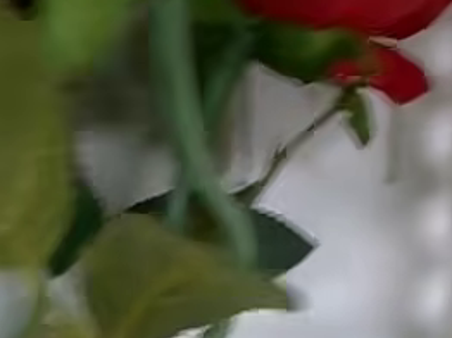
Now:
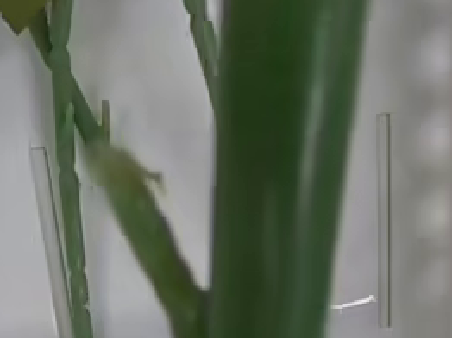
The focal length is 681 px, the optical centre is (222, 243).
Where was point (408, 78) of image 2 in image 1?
out of view
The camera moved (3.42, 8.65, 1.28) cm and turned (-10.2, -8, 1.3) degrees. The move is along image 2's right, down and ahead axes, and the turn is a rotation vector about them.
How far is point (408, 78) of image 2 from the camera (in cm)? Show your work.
In image 1: out of view, so can't triangulate
Estimated depth ≈ 21.6 cm
